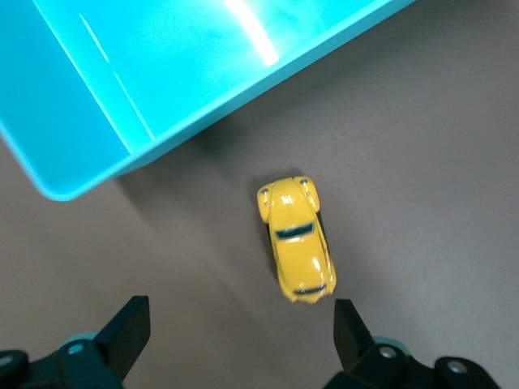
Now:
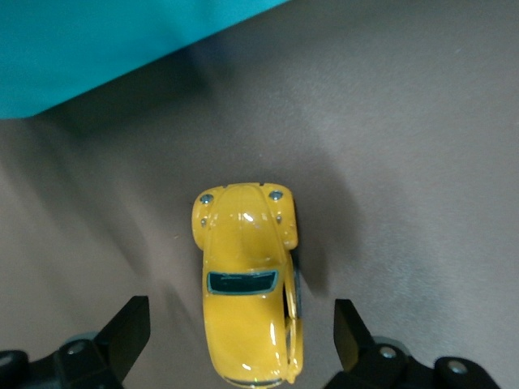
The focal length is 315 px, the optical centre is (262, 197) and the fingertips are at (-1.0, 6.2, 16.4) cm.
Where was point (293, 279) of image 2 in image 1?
[321, 229]
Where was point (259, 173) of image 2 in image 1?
[289, 172]
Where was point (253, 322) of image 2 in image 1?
[305, 251]
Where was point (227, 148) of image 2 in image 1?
[268, 161]
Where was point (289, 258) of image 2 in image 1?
[316, 217]
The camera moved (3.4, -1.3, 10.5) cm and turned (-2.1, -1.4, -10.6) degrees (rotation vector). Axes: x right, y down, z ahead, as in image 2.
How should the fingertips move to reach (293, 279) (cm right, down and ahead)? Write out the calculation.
In image 1: (321, 229)
Lens distortion: small
Corrected for the turn = (321, 229) rotated by (2.1, 1.4, 10.6) degrees = (323, 229)
Shift in y = 229 - 279 = -50 px
Pixels from centre = 229 - 197 = 32 px
Depth = (focal length * move down - pixels from centre * move ahead) / shift = (315 * (-1.3) - 32 * 10.5) / (-50) = (-409.5 - 336) / (-50) = -745.5 / (-50) = 14.9 cm
Right of the camera = (x - centre x) * depth / focal length = (293 - 262) * 14.9 / 315 = 1.5 cm
Down from the camera = (y - centre y) * depth / focal length = (279 - 197) * 14.9 / 315 = 3.9 cm
Offset = (right, down, depth) - fingertips = (1.5, 3.9, 14.9) - (-1.0, 6.2, 16.4) = (2.5, -2.3, -1.5) cm
Is that point where the fingertips would close? no
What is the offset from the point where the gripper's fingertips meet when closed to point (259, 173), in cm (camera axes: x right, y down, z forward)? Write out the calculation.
In image 1: (289, 172)
Lens distortion: small
Corrected for the turn = (289, 172) rotated by (2.1, 1.4, 10.6) degrees = (302, 166)
Shift in x = 302 - 259 = 43 px
Pixels from centre = 302 - 262 = 40 px
Depth = (focal length * move right - pixels from centre * move ahead) / shift = (315 * 3.4 - 40 * 10.5) / 43 = (1071 - 420) / 43 = 651 / 43 = 15.1 cm
Right of the camera = (x - centre x) * depth / focal length = (259 - 262) * 15.1 / 315 = -0.1 cm
Down from the camera = (y - centre y) * depth / focal length = (173 - 197) * 15.1 / 315 = -1.2 cm
Offset = (right, down, depth) - fingertips = (-0.1, -1.2, 15.1) - (-1.0, 6.2, 16.4) = (0.9, -7.4, -1.3) cm
Is that point where the fingertips would close? no
